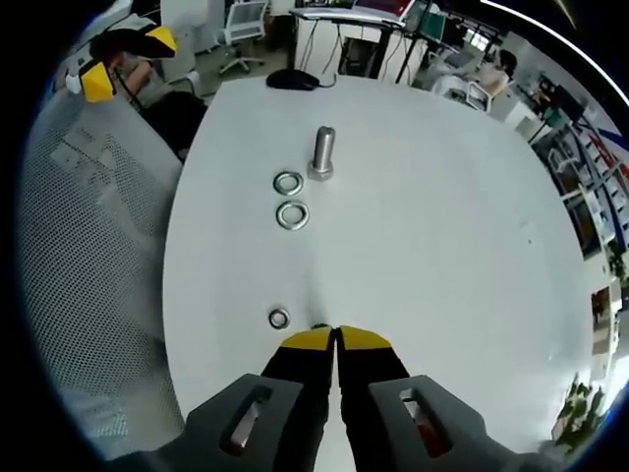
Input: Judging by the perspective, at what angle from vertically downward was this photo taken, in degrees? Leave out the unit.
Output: 24
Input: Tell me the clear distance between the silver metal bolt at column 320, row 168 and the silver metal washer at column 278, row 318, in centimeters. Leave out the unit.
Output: 14.8
